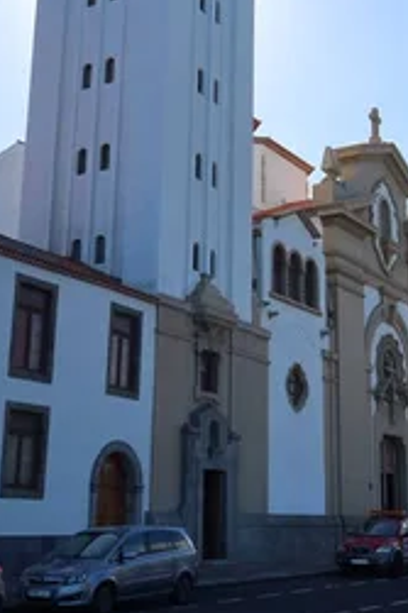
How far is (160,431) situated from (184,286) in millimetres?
4614

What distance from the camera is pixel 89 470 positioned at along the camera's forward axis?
87.3 ft

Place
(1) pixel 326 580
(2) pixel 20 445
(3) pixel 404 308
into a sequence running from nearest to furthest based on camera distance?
(2) pixel 20 445 < (1) pixel 326 580 < (3) pixel 404 308

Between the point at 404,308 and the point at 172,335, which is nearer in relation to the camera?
the point at 172,335

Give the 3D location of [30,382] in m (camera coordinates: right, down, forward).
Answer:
(-4.08, 1.75, 24.70)

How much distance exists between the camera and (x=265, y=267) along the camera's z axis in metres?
35.8

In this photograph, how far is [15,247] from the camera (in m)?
25.2

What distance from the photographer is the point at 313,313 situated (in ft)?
127

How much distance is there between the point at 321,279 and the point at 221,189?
7.27 meters

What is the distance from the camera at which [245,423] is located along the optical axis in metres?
33.5

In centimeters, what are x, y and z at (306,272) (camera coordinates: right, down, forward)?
(391, -132, 3892)

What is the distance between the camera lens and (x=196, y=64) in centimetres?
3340

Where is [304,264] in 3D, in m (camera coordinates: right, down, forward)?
(3.80, -1.59, 38.80)

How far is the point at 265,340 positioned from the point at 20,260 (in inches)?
500

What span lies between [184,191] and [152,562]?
14527 mm

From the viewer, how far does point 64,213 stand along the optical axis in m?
32.8

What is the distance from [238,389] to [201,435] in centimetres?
279

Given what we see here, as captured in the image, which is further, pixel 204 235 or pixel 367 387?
pixel 367 387

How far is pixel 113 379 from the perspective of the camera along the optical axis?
27.9 metres

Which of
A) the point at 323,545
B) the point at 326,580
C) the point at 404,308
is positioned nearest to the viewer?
the point at 326,580

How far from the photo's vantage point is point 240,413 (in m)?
33.3

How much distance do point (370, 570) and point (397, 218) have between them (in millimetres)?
20982

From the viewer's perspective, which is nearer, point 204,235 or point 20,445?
point 20,445
